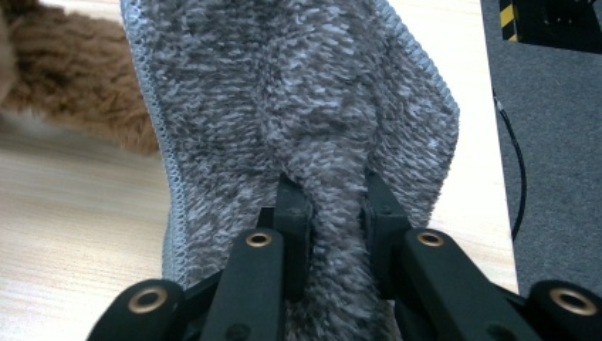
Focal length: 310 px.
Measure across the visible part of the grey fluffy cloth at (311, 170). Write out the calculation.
Actual span ≈ 9.4 cm
Edges: (166, 170), (447, 170)
Apparent span = 447 − 166 = 281 px
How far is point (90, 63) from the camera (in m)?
0.178
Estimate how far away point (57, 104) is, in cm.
17.6
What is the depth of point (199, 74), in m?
0.088
